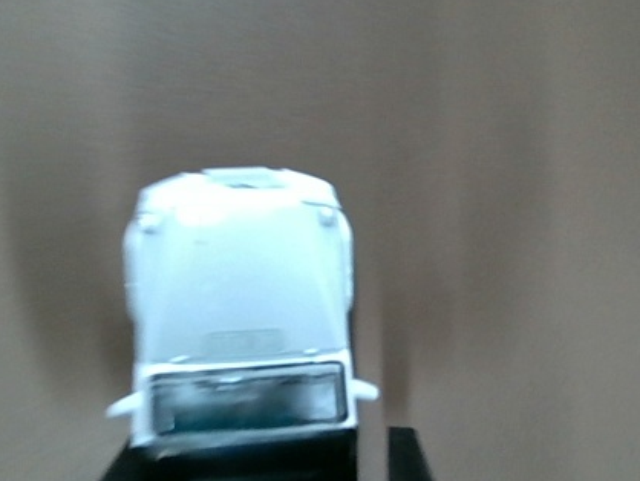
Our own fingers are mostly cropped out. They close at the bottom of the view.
The jeep at pixel (241, 296) is the target. How far do I shift sideways and vertically to align? Tell me briefly.
Just 0.2 inches left and 2.1 inches up.

At what distance from the camera does the jeep at pixel (241, 296) appear? Answer in a sentence.
It's about 4.7 inches away.

